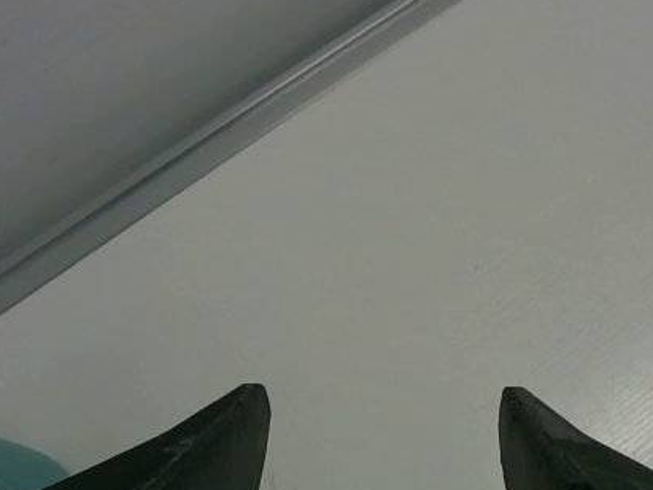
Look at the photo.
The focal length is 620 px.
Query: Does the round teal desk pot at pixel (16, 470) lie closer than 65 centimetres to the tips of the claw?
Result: Yes.
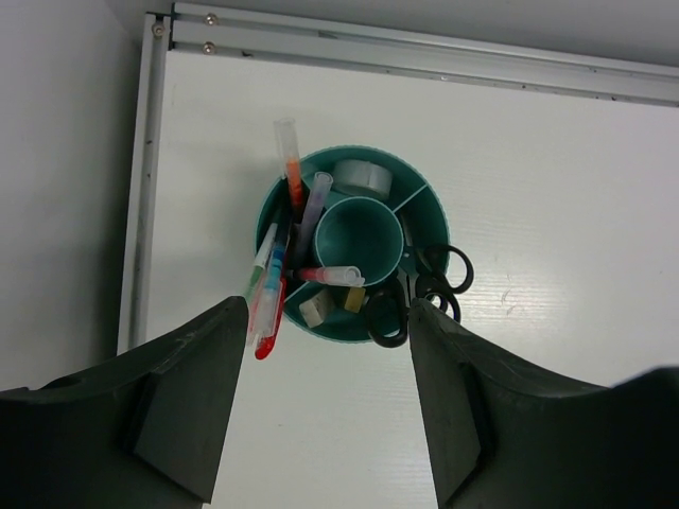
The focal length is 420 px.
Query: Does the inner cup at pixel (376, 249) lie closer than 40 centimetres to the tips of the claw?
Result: Yes.
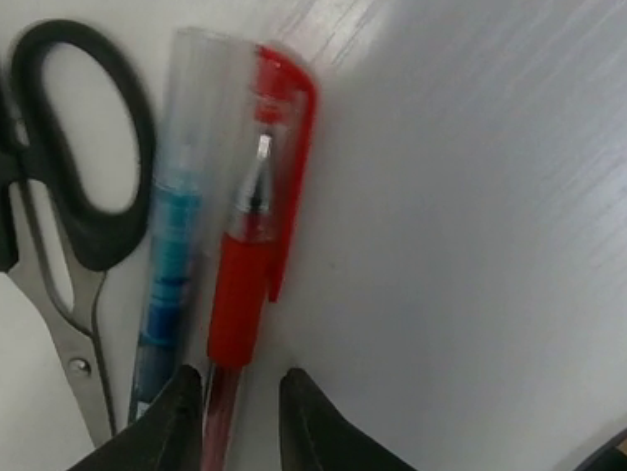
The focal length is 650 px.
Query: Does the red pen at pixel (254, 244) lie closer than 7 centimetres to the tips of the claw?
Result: Yes.
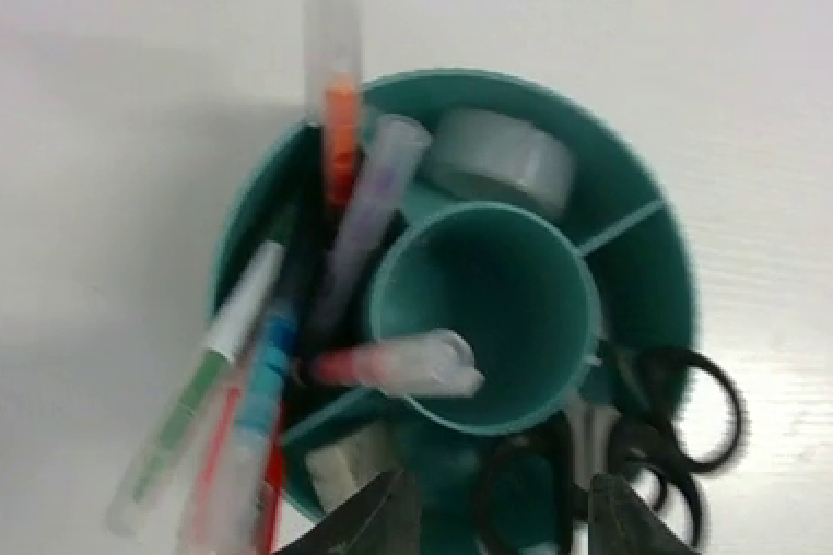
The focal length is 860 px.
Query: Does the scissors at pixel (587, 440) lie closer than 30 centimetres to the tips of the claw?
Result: Yes.
